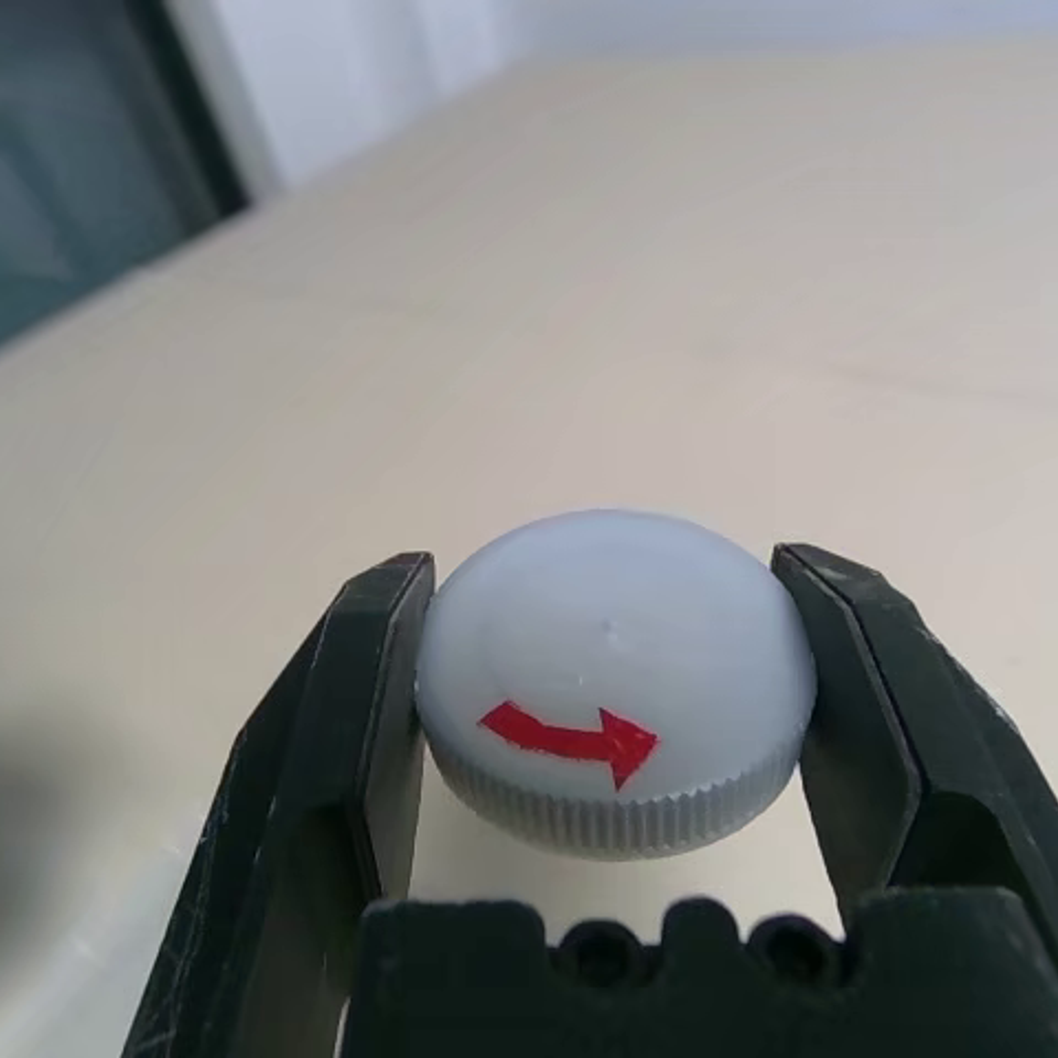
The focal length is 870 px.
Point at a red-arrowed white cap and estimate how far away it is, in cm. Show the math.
Position in the image: (616, 677)
Endpoints: (420, 661), (809, 709)
Apparent size = sqrt((809 - 420)^2 + (709 - 661)^2) = 392 px
Real size: about 4.6 cm
Depth = focal length * real size / apparent size = 870 * 4.6 / 392 = 10.2 cm
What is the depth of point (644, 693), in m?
0.096
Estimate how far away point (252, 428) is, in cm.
58.7
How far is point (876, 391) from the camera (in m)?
0.458
